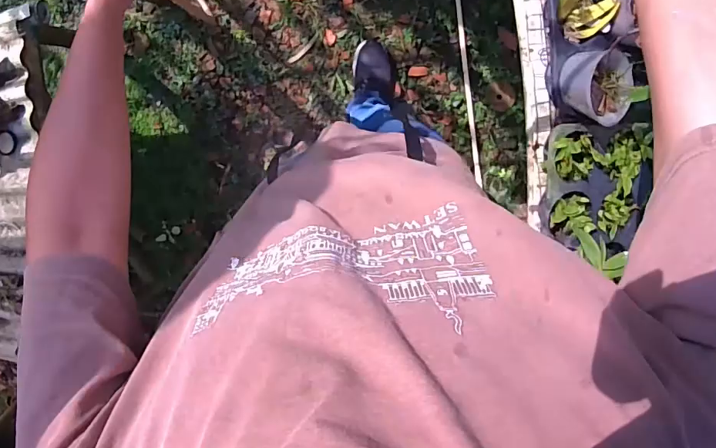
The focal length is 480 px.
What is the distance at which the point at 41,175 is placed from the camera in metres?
0.311

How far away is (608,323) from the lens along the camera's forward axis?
221 mm

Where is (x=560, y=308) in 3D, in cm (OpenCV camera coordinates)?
(11.7, 5.1, 25.3)

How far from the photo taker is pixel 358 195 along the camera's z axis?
42.6 centimetres

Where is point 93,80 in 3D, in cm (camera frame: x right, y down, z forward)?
(-22.3, -11.9, 34.4)

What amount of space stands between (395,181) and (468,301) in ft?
0.589

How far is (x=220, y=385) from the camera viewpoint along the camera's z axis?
21.9 cm

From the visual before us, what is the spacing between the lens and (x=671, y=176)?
231 mm

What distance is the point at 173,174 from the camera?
1431 mm

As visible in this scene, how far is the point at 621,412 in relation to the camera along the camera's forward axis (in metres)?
0.180

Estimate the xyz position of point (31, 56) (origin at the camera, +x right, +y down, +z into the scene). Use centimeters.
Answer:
(-70.6, -35.0, 80.7)

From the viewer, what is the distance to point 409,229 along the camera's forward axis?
36.2 centimetres

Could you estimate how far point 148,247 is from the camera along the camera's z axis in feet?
4.913
